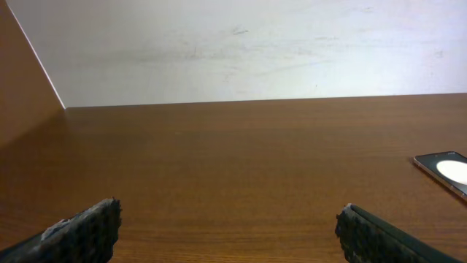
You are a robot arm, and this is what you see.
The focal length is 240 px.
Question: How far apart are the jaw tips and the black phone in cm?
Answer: about 40.0 cm

